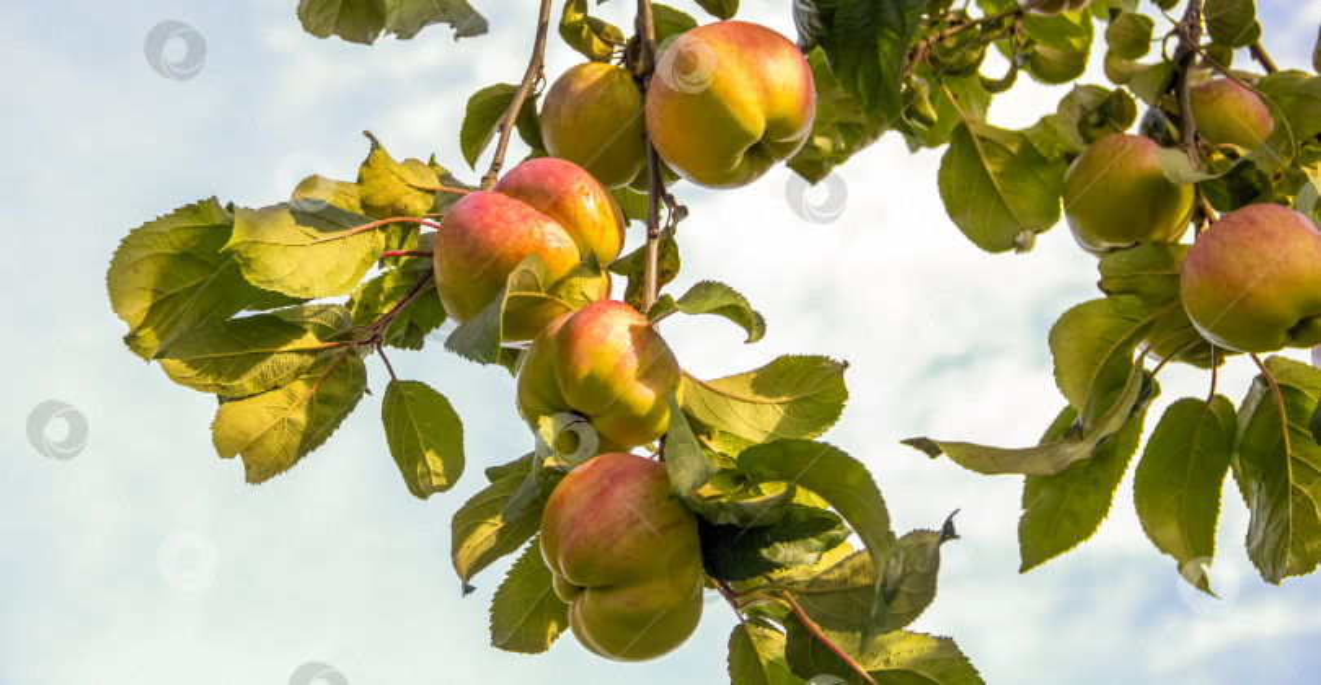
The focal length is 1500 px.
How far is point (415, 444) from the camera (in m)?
0.665
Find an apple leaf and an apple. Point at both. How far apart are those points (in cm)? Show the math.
Apple leaf: pixel (1186, 480), depth ≈ 70.4 cm
Apple: pixel (623, 556), depth ≈ 51.0 cm
Gap across the image ≈ 26.0 cm
Depth gap = 70.4 − 51.0 = 19.4 cm
Straight-line distance = √(gap across the image² + depth gap²) = √(26.0² + 19.4²) = 32.4 cm
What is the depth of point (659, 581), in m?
0.515
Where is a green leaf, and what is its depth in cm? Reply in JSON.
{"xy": [253, 349], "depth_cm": 62.3}
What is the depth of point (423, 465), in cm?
65.8
